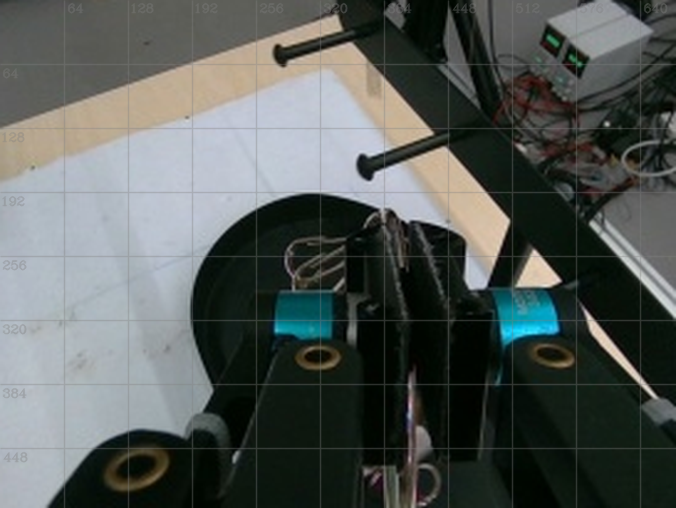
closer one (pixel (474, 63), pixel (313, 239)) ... pixel (313, 239)
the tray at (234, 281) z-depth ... 36.7cm
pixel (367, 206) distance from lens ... 36.1cm
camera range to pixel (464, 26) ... 126.6cm
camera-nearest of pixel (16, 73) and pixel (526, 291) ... pixel (526, 291)
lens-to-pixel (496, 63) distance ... 153.2cm
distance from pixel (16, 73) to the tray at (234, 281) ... 146.9cm
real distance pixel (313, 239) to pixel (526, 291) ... 29.9cm
